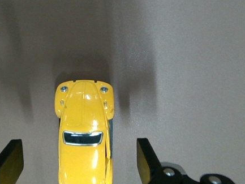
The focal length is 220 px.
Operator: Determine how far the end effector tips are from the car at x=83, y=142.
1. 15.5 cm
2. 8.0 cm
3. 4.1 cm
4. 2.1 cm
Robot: 4.
